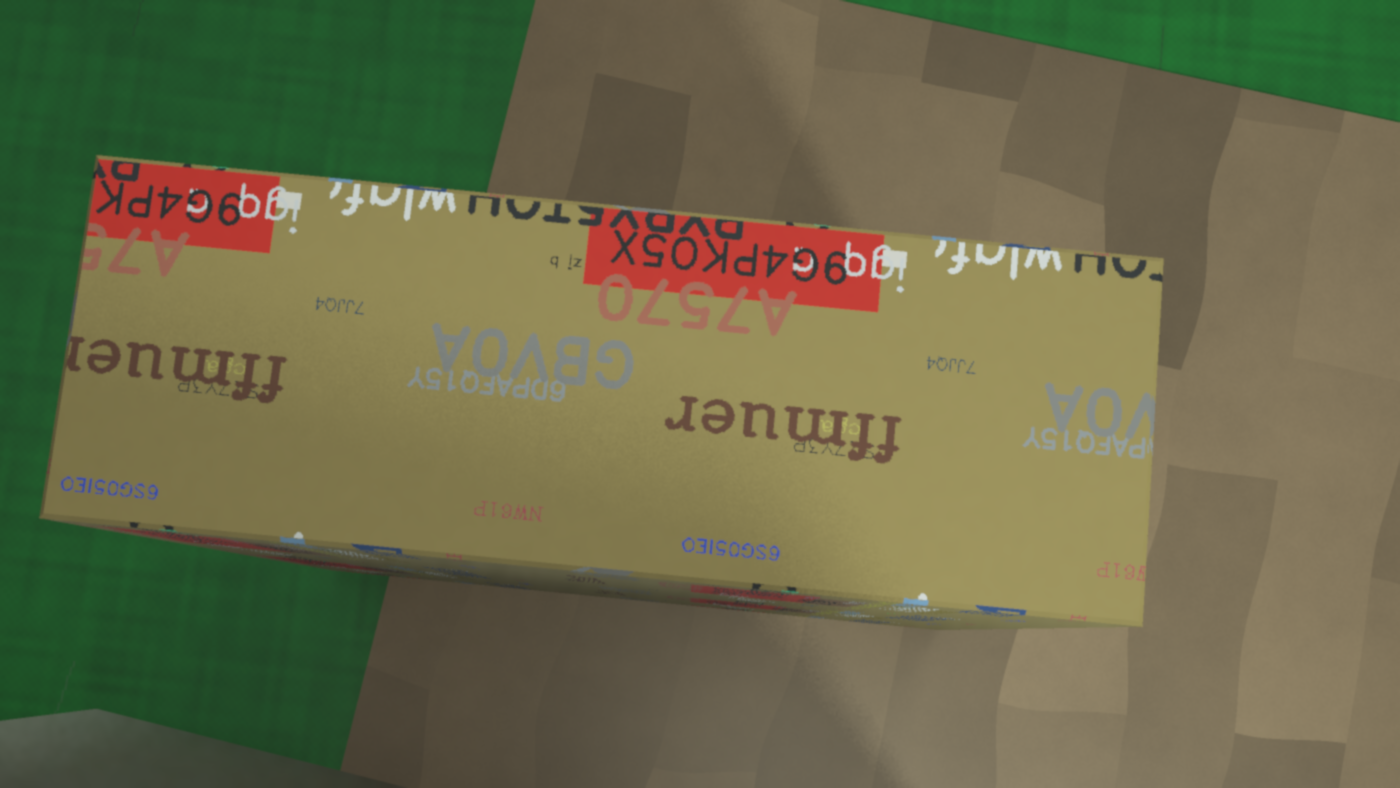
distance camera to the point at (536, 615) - 18 inches.
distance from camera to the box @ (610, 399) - 10 inches.
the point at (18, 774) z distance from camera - 13 inches.
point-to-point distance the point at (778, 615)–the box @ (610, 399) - 9 inches.
